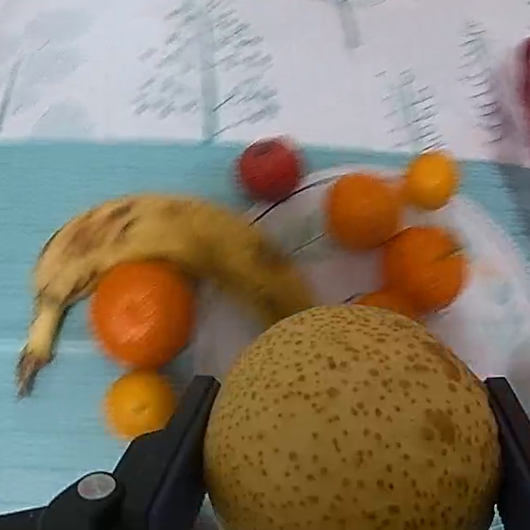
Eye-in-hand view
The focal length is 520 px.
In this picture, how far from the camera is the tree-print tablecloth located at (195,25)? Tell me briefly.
Maybe 30.4 cm.

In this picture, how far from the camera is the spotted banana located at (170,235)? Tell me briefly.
Maybe 21.9 cm.

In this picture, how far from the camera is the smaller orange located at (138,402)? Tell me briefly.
Maybe 18.4 cm.

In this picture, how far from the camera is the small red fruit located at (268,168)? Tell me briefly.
Maybe 24.9 cm.

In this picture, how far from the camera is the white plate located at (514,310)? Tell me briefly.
Maybe 29.3 cm.

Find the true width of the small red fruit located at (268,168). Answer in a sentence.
It's about 3.4 cm across.

